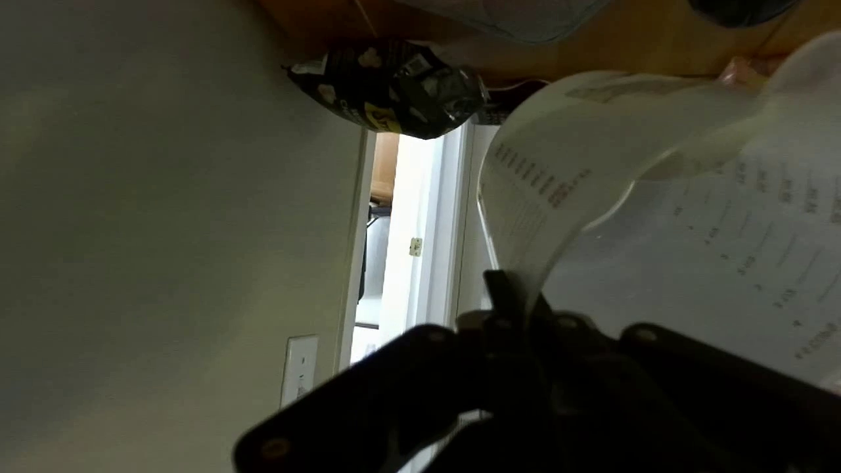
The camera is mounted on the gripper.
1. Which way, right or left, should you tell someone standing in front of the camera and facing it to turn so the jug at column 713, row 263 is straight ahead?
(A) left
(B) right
(A)
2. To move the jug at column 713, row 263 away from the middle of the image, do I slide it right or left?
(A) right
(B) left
(A)
